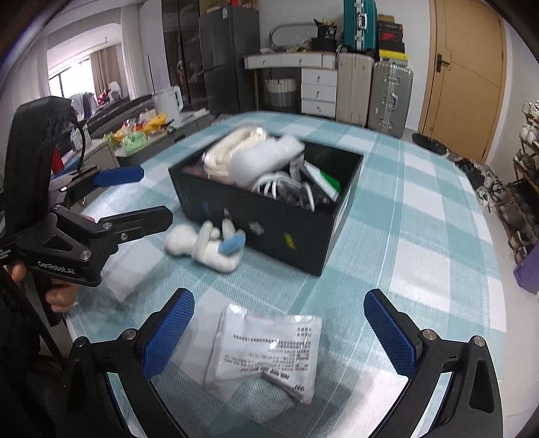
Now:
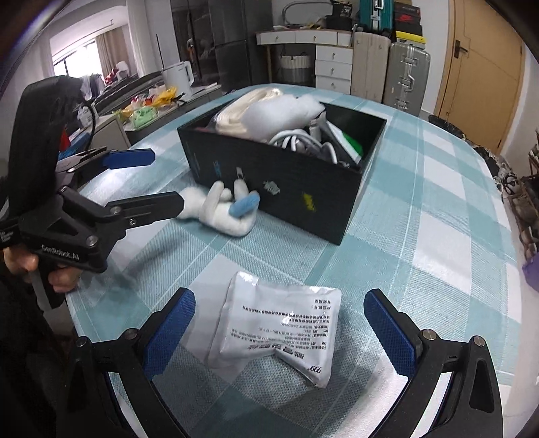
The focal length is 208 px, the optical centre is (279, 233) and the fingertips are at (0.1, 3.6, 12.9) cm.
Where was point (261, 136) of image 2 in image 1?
[244, 182]
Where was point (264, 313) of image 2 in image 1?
[253, 341]
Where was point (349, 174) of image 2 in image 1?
[322, 218]
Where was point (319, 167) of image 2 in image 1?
[297, 212]
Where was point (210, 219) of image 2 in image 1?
[201, 257]
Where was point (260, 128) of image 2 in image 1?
[243, 175]
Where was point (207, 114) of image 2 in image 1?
[195, 154]
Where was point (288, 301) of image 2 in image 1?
[273, 329]
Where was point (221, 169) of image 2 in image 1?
[210, 208]
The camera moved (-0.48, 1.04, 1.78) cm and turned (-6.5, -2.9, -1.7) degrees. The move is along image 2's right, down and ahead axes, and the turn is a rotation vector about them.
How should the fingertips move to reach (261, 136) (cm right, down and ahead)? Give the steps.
Same point in image 1: (244, 182)
Lens distortion: too large to triangulate
Depth ≈ 13.3 cm
Right of the camera ≈ -1.3 cm
Down from the camera ≈ -6.8 cm
From the fingertips = (right, down, depth) − fingertips = (-1.3, -6.8, 13.3) − (0.1, 3.6, 12.9) = (-1.4, -10.4, 0.4) cm
Would the fingertips close on that exact spot? no
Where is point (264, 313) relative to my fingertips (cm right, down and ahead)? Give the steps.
Same point in image 1: (253, 341)
Lens distortion: too large to triangulate
Depth ≈ 13.0 cm
Right of the camera ≈ -1.0 cm
Down from the camera ≈ 5.3 cm
From the fingertips = (right, down, depth) − fingertips = (-1.0, 5.3, 13.0) − (0.1, 3.6, 12.9) = (-1.1, 1.7, 0.1) cm
Would the fingertips close on that exact spot? maybe
